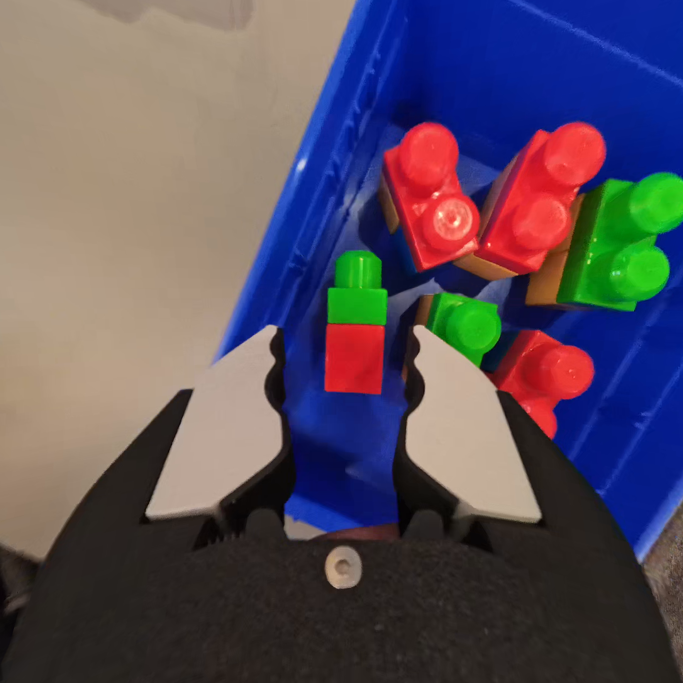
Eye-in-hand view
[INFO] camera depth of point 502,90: 0.18 m
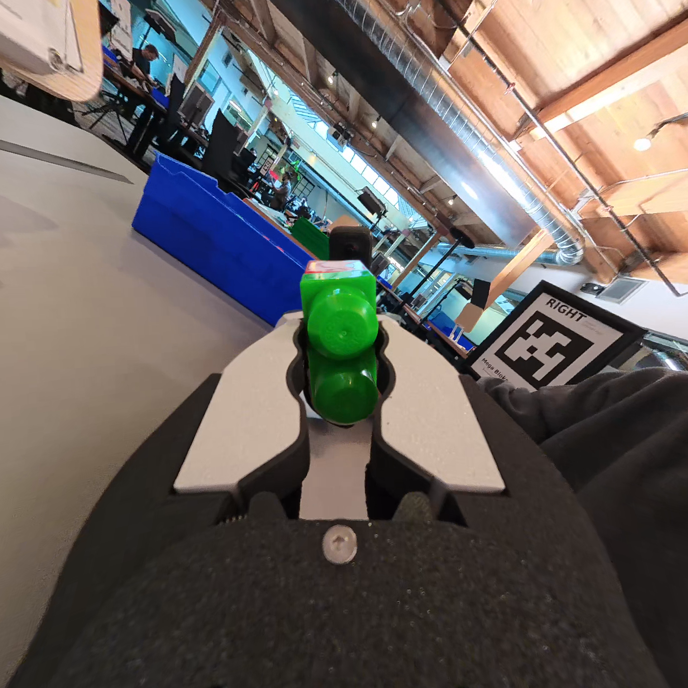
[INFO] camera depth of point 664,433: 0.31 m
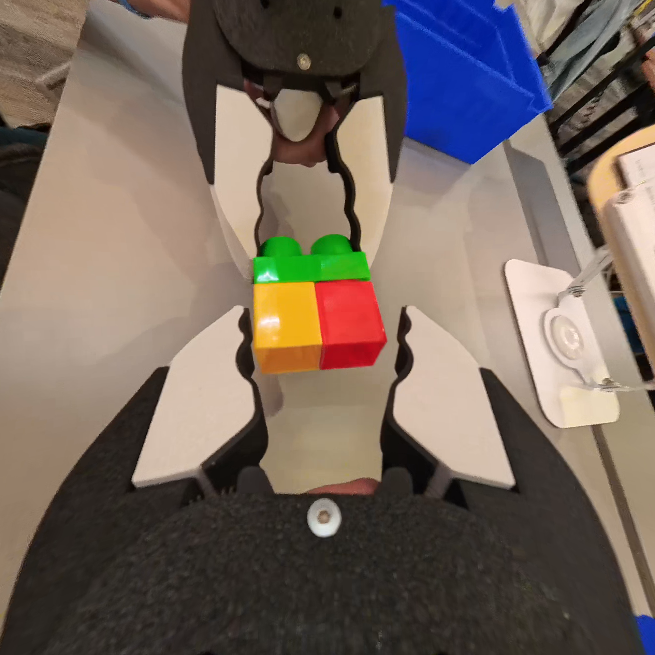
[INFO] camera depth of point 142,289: 0.20 m
